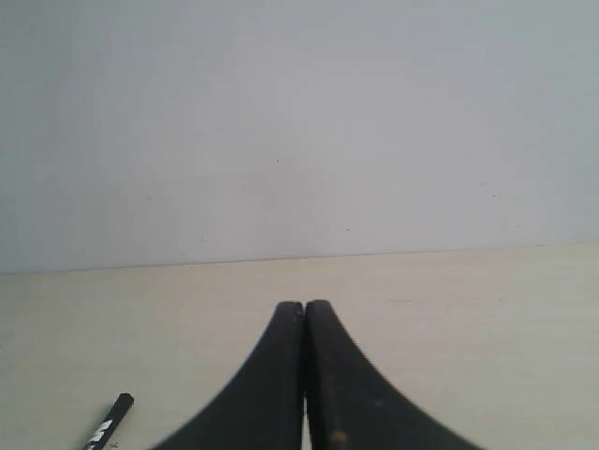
Which one is more in the foreground, point (504, 322) or point (64, 78)?
Answer:
Point (504, 322).
How far is point (391, 177) from point (64, 78) in inches?
Answer:
19.5 inches.
dist point (266, 29) to point (460, 90) in inches?
Answer:
10.5 inches.
What distance is there between point (474, 341) and point (504, 322) in inches?
Answer:
2.0 inches.
